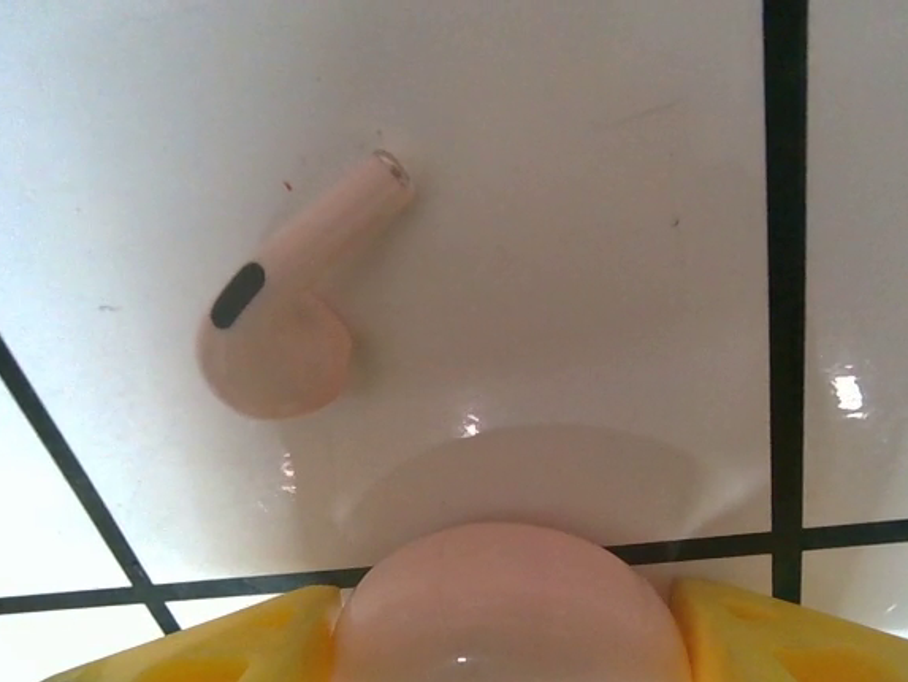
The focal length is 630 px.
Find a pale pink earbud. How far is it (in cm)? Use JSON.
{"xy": [289, 325], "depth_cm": 6.7}
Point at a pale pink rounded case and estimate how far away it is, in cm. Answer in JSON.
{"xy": [509, 651], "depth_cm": 7.3}
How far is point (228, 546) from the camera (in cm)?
9.6
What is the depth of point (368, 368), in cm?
7.8
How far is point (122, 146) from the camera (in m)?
0.068
